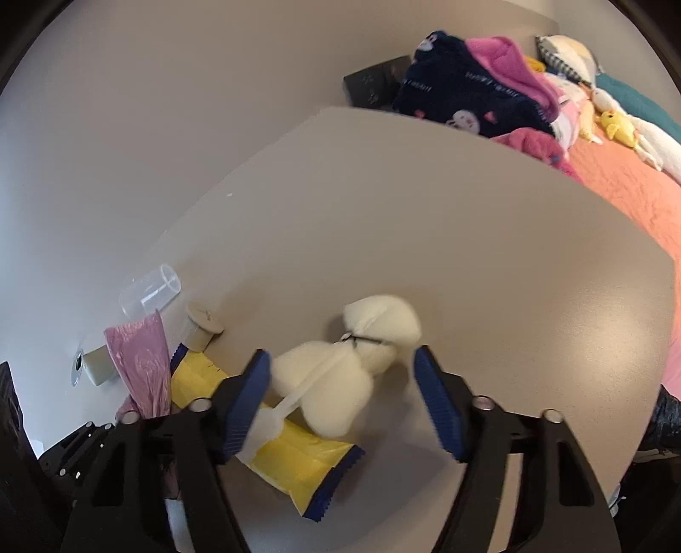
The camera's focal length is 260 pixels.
depth difference (point (362, 88) farther than point (515, 200)) ... 7 in.
point (366, 416) depth (from camera) ... 5 in.
how much farther point (339, 165) is than point (529, 256) ... 4 in.
farthest of point (558, 224) and point (306, 73) ... Point (306, 73).
d(point (366, 416), point (306, 73)) ... 16 in.
Euclidean point (362, 88)–point (515, 200) ... 13 in.
